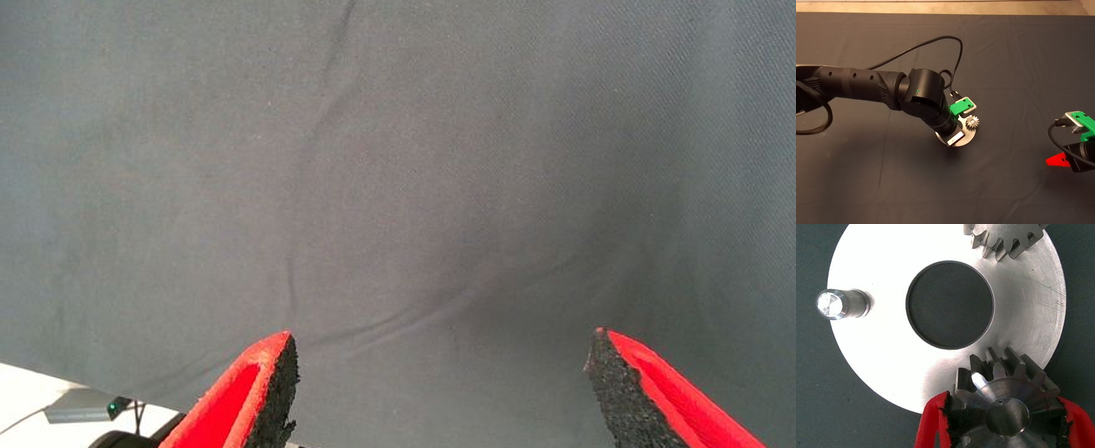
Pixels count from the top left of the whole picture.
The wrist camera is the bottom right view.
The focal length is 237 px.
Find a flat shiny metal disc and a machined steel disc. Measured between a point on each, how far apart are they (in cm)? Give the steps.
Flat shiny metal disc: at (872, 355), depth ≈ 13.4 cm
Machined steel disc: at (890, 361), depth ≈ 13.5 cm
Offset across the image ≈ 1.1 cm
Depth offset = 13.5 - 13.4 = 0.1 cm
Straight-line distance = √(offset across the image² + depth offset²) = √(1.1² + 0.1²) = 1.1 cm
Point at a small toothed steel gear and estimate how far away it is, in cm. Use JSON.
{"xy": [1005, 410], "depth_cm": 8.6}
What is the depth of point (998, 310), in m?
0.14
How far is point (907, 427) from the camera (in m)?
0.15
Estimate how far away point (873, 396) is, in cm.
14.5
